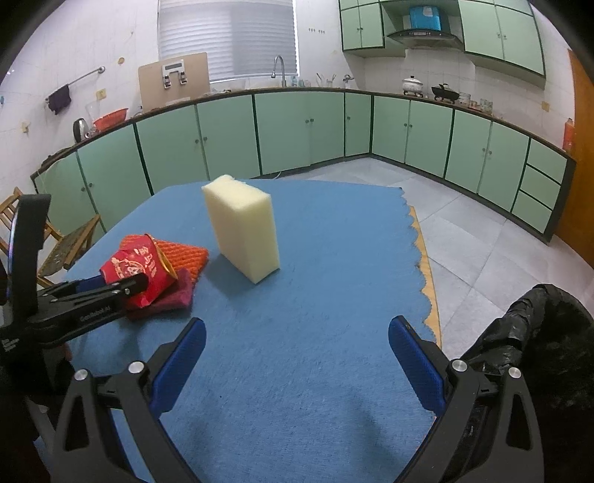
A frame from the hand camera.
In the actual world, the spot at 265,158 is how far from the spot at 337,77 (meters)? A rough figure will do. 1.6 meters
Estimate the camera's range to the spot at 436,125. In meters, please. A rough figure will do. 1.5 meters
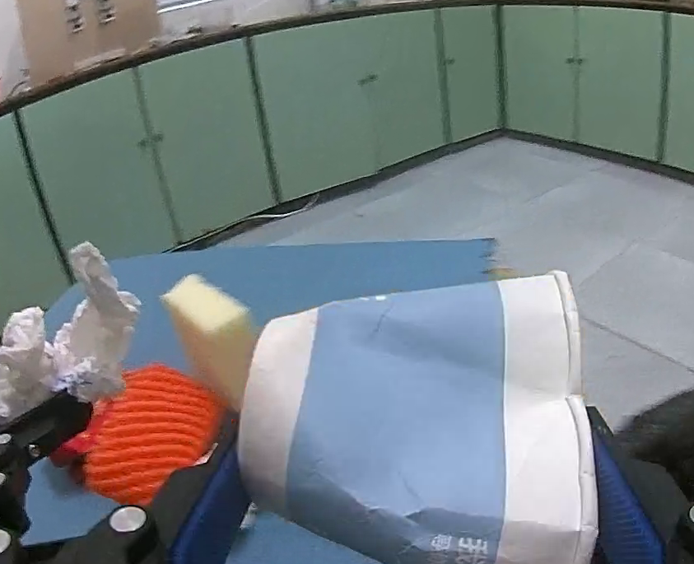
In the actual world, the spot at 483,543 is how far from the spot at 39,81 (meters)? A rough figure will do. 2.0 meters
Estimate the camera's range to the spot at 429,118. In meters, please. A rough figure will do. 2.3 meters
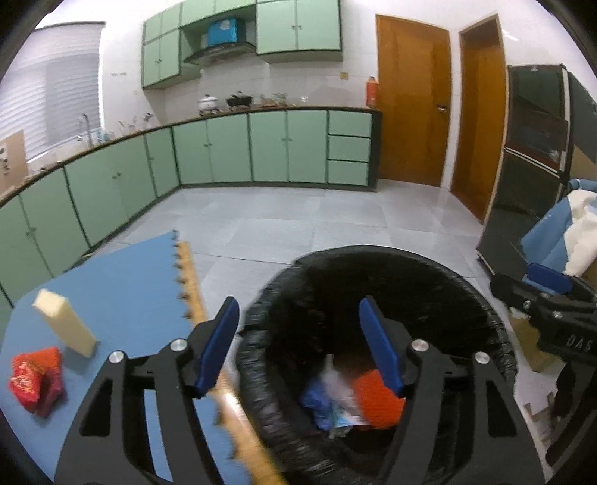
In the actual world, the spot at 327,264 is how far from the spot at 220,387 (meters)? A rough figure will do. 0.2 meters
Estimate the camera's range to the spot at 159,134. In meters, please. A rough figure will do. 1.8 meters
